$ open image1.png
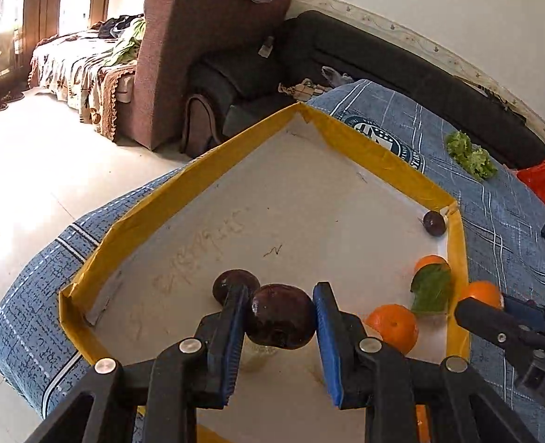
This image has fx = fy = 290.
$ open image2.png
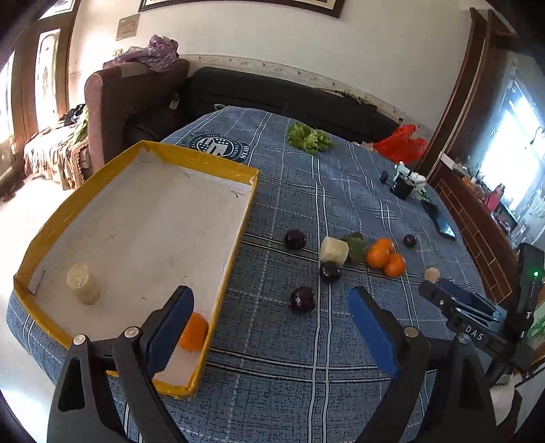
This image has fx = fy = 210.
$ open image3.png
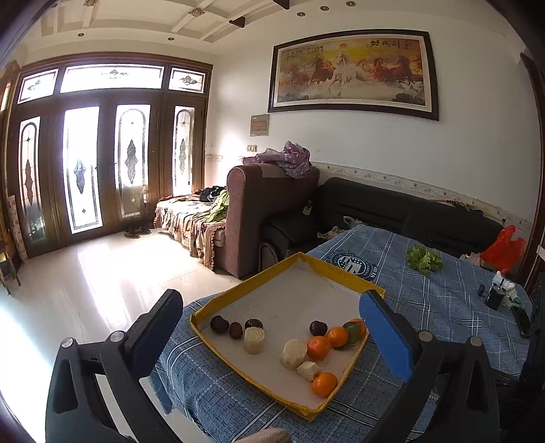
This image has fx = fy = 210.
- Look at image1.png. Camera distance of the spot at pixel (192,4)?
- 905 millimeters
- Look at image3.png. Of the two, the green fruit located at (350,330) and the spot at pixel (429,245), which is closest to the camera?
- the green fruit located at (350,330)
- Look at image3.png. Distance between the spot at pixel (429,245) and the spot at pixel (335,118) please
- 1458 millimeters
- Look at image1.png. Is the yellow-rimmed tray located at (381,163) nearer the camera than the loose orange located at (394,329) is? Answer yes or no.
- no
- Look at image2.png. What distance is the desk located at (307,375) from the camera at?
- 164 millimeters
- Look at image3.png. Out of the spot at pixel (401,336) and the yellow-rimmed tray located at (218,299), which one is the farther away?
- the yellow-rimmed tray located at (218,299)
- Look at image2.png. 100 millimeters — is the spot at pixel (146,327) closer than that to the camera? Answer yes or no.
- yes
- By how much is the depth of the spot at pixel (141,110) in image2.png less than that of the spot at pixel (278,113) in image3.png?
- 1166 millimeters
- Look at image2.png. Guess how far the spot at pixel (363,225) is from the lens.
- 357 millimeters
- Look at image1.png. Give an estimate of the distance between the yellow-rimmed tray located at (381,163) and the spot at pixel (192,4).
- 1119 millimeters
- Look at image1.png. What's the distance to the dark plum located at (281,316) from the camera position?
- 102 millimeters
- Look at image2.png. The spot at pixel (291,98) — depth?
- 1330 millimeters
